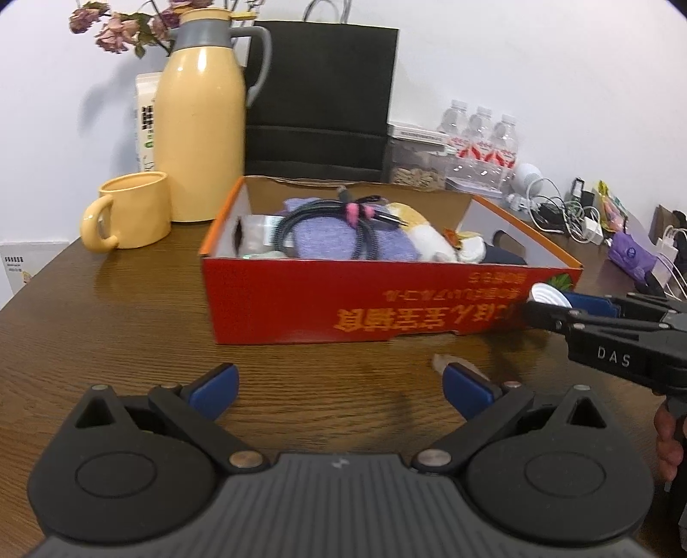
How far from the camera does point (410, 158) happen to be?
51.3cm

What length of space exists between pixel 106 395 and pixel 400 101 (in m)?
0.671

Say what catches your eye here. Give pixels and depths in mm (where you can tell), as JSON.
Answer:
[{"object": "paper scrap", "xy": [442, 363]}, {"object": "yellow mug", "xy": [130, 210], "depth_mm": 305}, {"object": "coiled black cable", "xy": [326, 231]}, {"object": "cap", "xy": [549, 295], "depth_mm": 207}, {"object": "yellow thermos", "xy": [199, 125], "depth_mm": 344}]

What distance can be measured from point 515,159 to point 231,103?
62.8 centimetres

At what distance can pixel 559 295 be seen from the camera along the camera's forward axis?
0.684 ft

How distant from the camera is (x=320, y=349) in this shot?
0.741ft

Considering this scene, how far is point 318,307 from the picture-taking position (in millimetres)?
208

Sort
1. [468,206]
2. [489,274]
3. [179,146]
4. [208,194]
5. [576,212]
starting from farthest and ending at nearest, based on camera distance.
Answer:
[576,212] → [468,206] → [208,194] → [179,146] → [489,274]

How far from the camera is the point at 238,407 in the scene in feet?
0.569

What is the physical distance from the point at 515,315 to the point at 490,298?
4.3cm

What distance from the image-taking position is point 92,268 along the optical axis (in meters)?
0.282

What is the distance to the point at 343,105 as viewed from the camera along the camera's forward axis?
0.474 meters

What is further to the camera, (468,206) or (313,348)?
(468,206)

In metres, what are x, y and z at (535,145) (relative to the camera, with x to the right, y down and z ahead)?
(0.467, -0.339, 0.616)

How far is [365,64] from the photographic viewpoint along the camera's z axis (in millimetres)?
436

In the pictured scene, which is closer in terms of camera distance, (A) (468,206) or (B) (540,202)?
(A) (468,206)

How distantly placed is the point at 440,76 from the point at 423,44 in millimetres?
79

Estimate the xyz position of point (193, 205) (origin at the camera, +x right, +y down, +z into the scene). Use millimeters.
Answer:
(-199, -109, 389)
